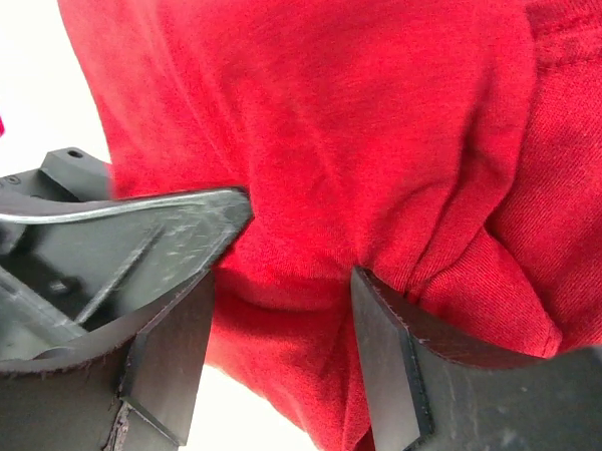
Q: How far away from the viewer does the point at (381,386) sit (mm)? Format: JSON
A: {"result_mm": 101}
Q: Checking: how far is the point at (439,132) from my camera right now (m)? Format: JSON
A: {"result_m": 0.113}
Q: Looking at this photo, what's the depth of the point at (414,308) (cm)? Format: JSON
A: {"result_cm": 10.2}
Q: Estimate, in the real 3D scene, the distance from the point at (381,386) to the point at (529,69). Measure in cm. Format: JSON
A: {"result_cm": 9.3}
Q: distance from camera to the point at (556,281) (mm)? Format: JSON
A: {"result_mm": 123}
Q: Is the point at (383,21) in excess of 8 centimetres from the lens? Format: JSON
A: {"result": true}
